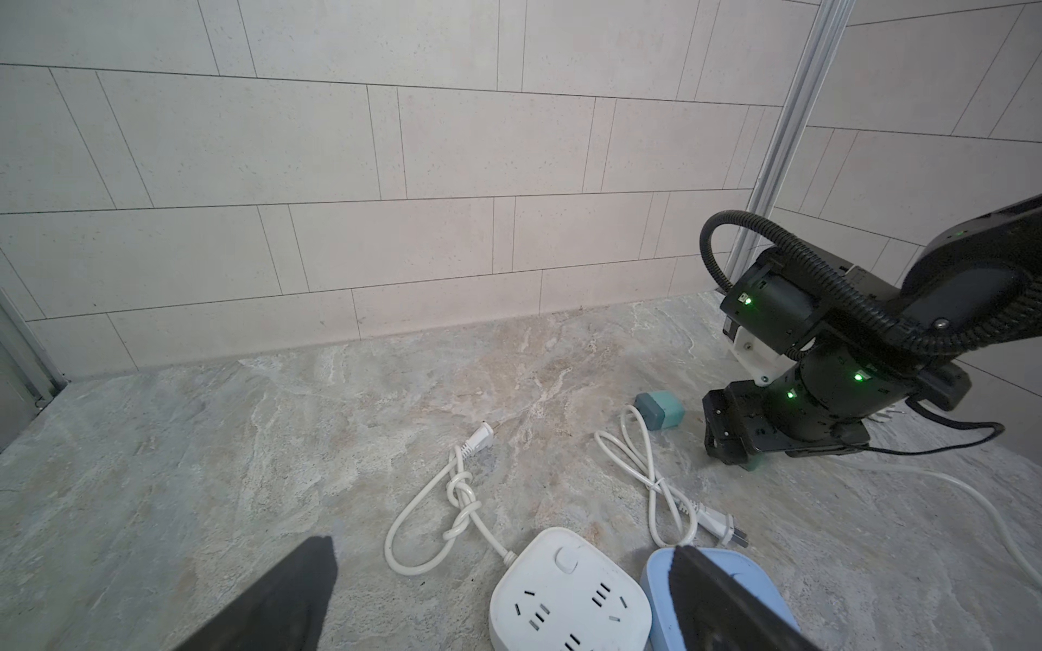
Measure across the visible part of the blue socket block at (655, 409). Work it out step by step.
True size ≈ 5.1 cm
Opposite edges: (640, 413), (681, 405)
Size in the image = √((681 - 640)² + (413 - 405)²) = 42 px
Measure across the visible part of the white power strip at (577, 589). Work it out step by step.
True size ≈ 10.9 cm
Opposite edges: (495, 589), (641, 589)
Size in the image = 641 - 495 = 146 px
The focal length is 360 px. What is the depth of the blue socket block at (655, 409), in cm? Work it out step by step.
Depth = focal length × true size / size in the image = 360 × 5.1 / 42 = 43.7 cm
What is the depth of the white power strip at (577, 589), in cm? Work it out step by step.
Depth = focal length × true size / size in the image = 360 × 10.9 / 146 = 26.9 cm
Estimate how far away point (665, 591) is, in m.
0.269
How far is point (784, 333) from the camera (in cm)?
28.0
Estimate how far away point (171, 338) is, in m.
0.529
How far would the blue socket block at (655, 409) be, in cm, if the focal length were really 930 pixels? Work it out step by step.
Depth = focal length × true size / size in the image = 930 × 5.1 / 42 = 112.9 cm
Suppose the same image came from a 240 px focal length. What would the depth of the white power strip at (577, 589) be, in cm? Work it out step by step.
Depth = focal length × true size / size in the image = 240 × 10.9 / 146 = 17.9 cm
